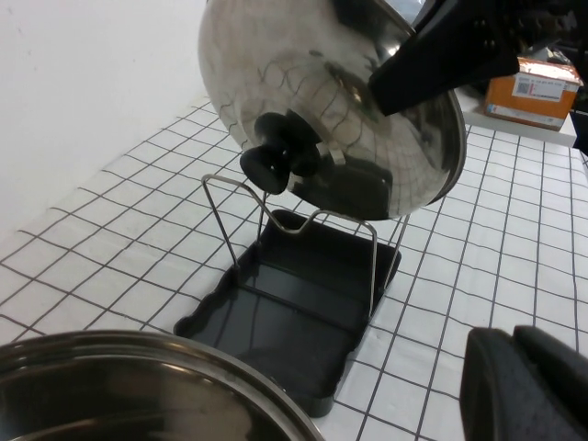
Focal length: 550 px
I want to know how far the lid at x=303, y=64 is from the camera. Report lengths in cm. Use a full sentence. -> The z-distance from the camera to the lid at x=303, y=64 is 30.5 centimeters.
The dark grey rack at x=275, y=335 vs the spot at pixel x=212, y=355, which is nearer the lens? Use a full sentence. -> For the dark grey rack at x=275, y=335 versus the spot at pixel x=212, y=355, closer to the camera is the spot at pixel x=212, y=355.
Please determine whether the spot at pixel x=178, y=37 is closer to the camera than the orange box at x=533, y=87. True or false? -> True.
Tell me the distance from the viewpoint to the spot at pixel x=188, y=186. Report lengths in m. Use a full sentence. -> From the lens, the spot at pixel x=188, y=186 is about 0.663 meters away.
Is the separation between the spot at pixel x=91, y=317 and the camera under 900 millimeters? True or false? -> True.
